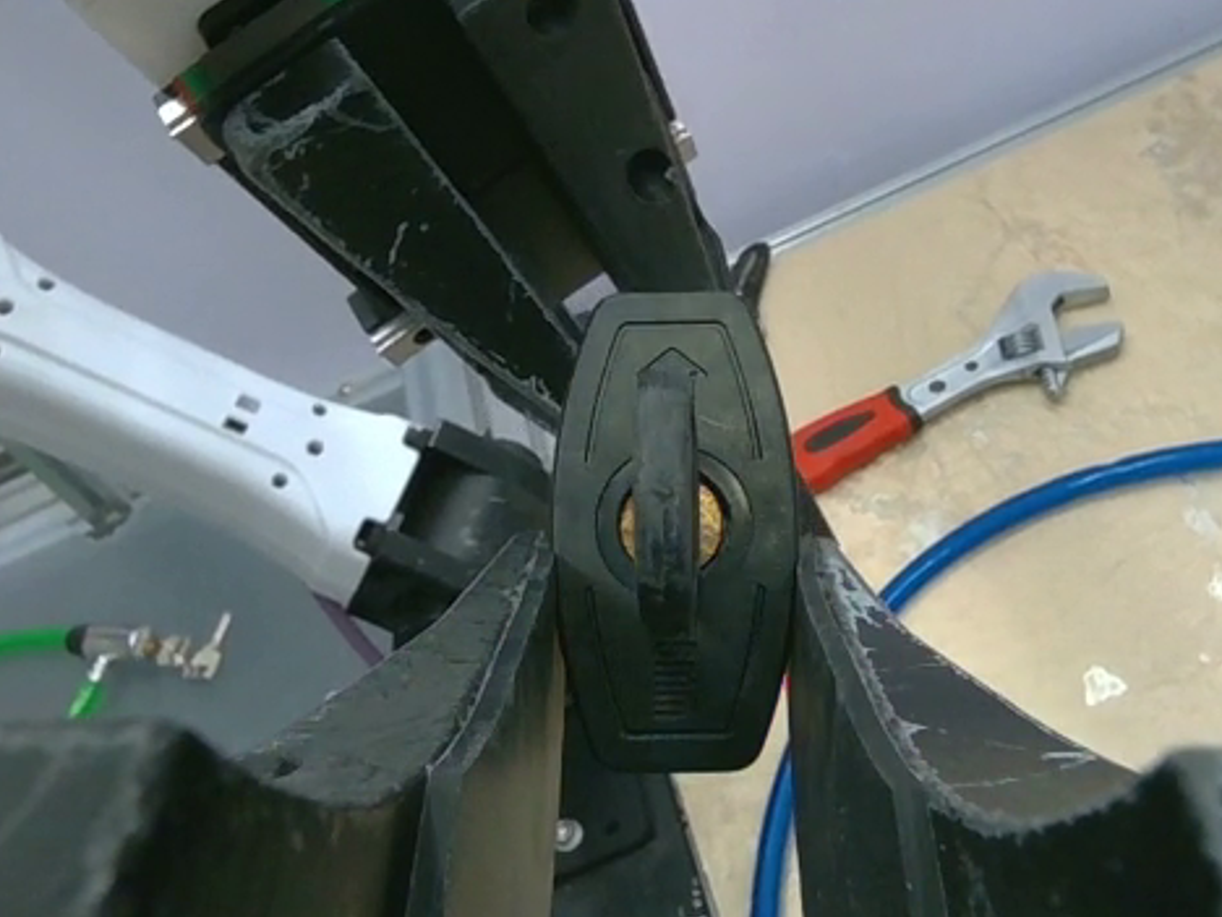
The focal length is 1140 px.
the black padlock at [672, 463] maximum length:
2.2 in
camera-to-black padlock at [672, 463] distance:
4.9 in
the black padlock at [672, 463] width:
1.1 in
